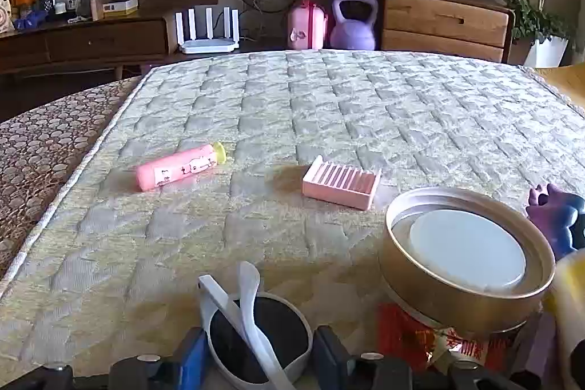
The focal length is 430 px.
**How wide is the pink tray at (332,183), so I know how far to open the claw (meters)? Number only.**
0.043

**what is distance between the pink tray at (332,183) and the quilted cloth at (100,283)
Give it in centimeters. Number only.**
14.4

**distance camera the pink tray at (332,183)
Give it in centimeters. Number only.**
25.3

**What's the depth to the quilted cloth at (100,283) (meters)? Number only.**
0.200

